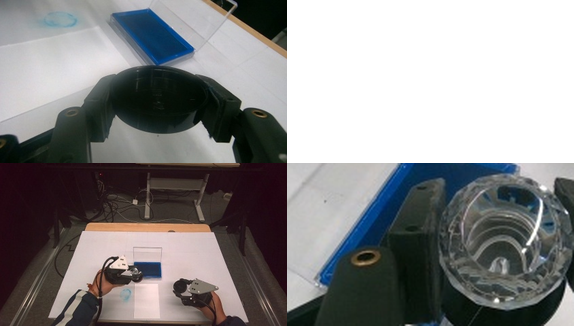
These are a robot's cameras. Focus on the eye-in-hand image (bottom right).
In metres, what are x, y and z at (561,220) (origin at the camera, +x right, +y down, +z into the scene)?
(0.037, -0.007, 0.087)

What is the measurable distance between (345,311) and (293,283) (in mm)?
186

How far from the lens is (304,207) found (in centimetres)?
26.6

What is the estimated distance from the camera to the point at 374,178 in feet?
0.88

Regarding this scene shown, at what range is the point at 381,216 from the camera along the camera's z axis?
0.23m

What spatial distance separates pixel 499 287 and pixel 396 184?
17.1 centimetres

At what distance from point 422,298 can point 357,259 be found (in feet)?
0.06

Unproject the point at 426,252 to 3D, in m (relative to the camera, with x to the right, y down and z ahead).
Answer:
(-0.001, 0.002, 0.081)

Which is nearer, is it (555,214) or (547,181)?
(555,214)

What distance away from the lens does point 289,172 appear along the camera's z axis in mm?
209

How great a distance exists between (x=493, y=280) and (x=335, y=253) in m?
0.16

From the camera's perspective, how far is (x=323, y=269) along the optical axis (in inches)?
8.48

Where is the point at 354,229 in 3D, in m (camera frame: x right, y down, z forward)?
(-0.049, -0.010, 0.226)

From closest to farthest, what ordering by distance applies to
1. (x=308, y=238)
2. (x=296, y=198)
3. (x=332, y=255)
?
(x=332, y=255) → (x=308, y=238) → (x=296, y=198)

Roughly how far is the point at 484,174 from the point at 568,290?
101mm

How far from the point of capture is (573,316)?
188mm

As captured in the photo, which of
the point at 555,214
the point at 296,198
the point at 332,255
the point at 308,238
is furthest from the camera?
the point at 296,198

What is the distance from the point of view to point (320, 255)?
242mm

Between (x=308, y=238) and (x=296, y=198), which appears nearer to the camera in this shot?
(x=308, y=238)

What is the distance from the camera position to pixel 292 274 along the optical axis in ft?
0.78

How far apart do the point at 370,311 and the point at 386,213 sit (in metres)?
0.17

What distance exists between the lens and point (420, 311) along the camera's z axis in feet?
0.29
